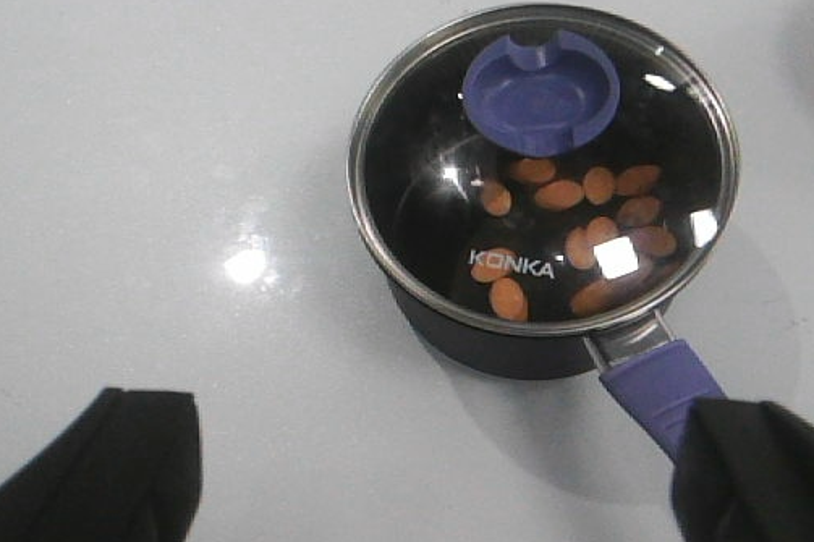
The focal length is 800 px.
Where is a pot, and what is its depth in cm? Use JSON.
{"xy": [546, 149], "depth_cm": 30.5}
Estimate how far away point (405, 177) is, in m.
0.361
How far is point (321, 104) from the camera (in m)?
0.485
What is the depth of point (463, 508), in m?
0.384
